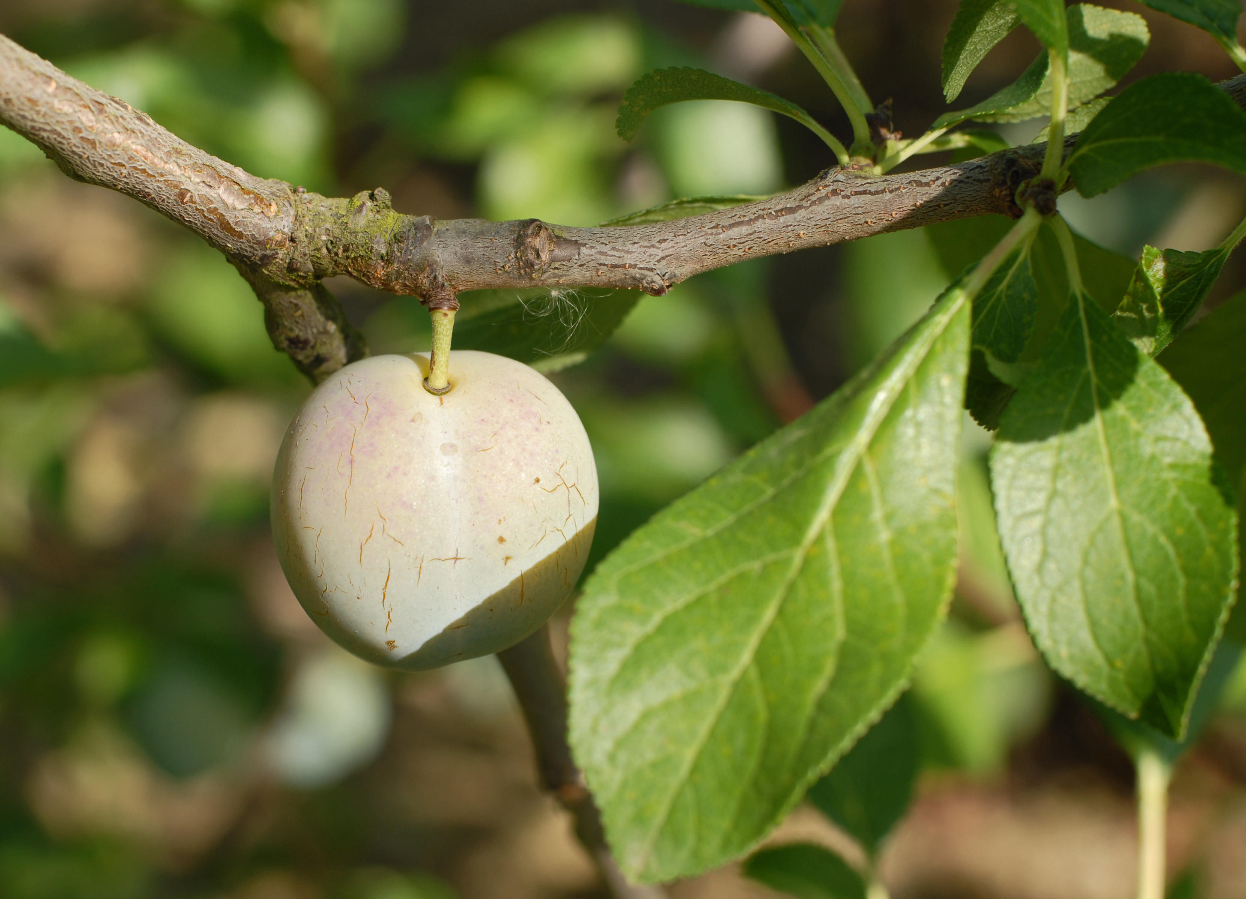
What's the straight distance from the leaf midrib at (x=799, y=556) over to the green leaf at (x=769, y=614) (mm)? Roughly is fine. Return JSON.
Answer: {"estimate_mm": 6}
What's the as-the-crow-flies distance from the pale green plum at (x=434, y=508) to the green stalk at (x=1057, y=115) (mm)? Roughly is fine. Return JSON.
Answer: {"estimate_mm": 81}
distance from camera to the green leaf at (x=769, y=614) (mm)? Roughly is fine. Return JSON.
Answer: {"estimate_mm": 120}
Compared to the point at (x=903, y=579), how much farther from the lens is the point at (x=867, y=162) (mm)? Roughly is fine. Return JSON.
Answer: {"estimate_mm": 25}
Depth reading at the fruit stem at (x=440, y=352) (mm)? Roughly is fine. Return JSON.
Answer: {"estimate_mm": 138}
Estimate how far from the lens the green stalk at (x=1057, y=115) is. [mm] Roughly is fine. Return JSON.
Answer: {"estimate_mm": 131}
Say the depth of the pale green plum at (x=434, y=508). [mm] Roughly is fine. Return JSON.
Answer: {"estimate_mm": 136}
